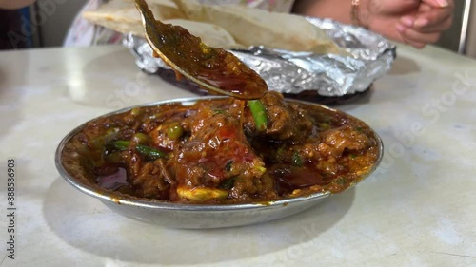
Say the depth of the spot at x=19, y=177.
56.3 centimetres

In this picture, how far from the camera is the metal serving plate seen at x=192, y=210?
45.6 centimetres

Checking: how far is the green chili seen at x=140, y=149 from my camera right now?
54.0 centimetres

Which is the far one, the spot at x=400, y=10 or the crumpled aluminum foil seen at x=306, y=64?
The spot at x=400, y=10

please estimate depth for the spot at x=414, y=39
78.6 centimetres

Taking 30 centimetres as the threshold, is the spot at x=114, y=151 beyond it from the camera? (Y/N)
Y

What's the spatial distance between the green chili seen at x=140, y=149 and the metal serving plate seen at x=192, y=210?
10.0 centimetres

